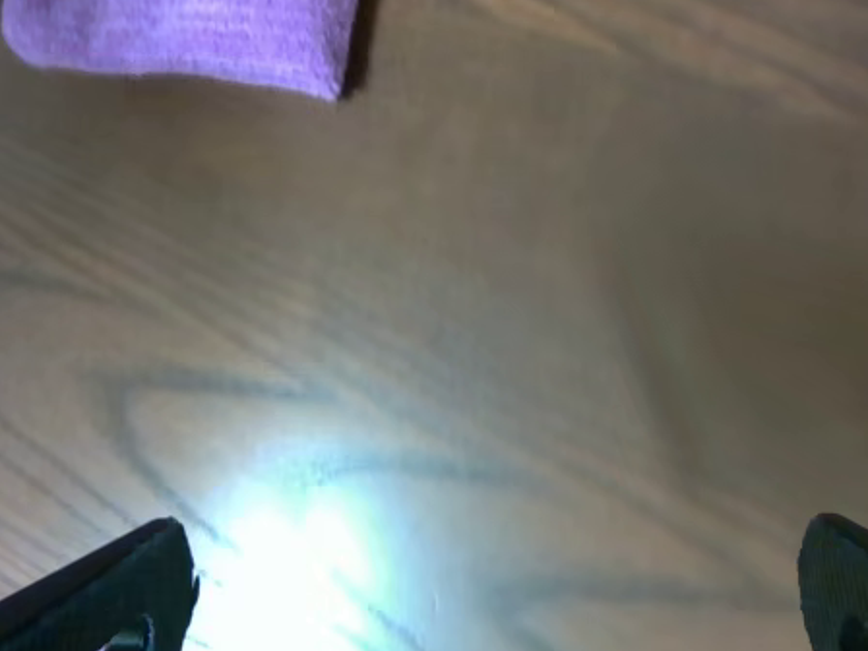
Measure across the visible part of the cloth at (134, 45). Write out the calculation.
True size ≈ 14.5 cm
Edge pixels: (10, 45), (347, 45)
Apparent size = 347 − 10 = 337 px
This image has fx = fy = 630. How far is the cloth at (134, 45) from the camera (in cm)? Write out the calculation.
Depth = focal length × true size ÷ apparent size = 630 × 14.5 ÷ 337 = 27.1 cm
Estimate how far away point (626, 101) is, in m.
0.261
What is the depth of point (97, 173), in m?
0.294
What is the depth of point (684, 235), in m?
0.250
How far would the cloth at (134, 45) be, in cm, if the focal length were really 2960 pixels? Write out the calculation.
Depth = focal length × true size ÷ apparent size = 2960 × 14.5 ÷ 337 = 127.4 cm
